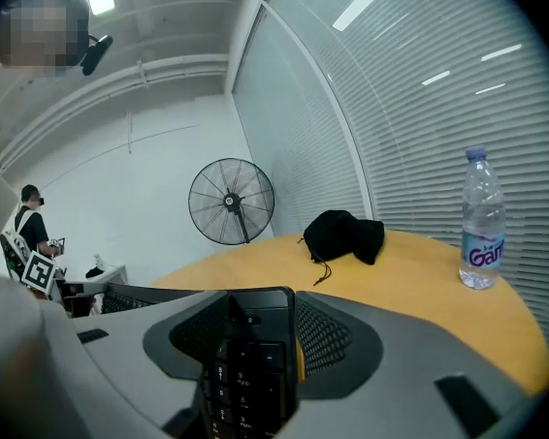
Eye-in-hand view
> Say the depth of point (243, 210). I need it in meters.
1.251 m
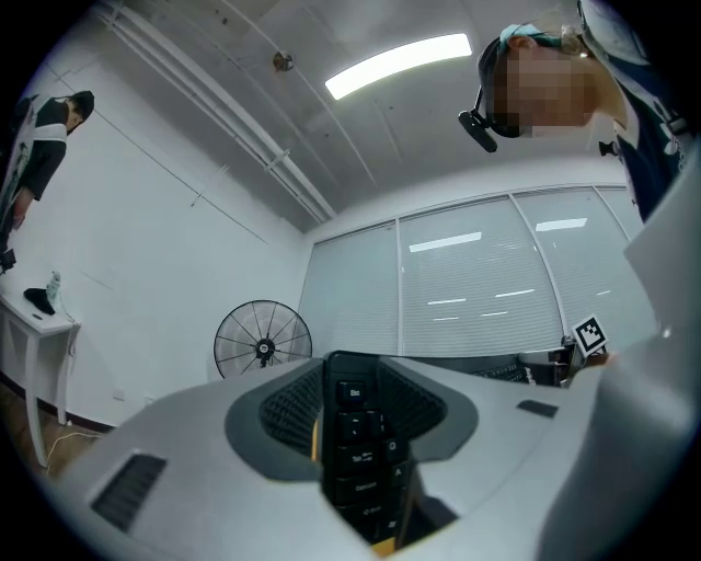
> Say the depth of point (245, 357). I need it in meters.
1.027 m
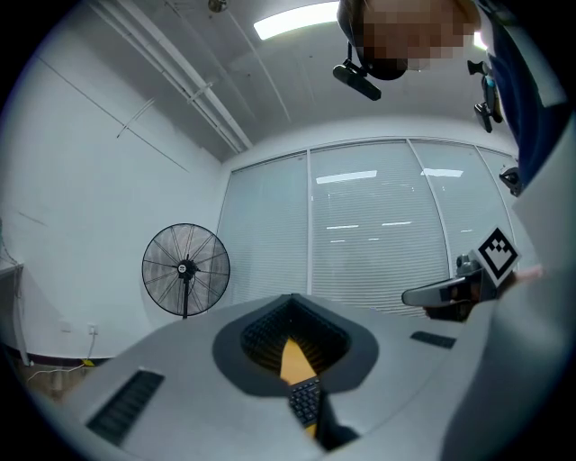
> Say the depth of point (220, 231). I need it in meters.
1.437 m
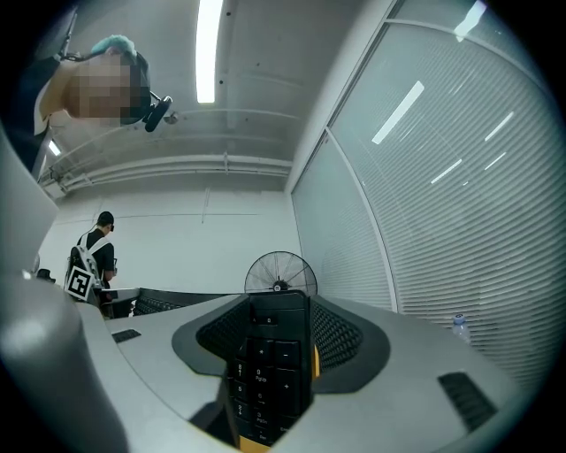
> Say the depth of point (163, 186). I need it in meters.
1.705 m
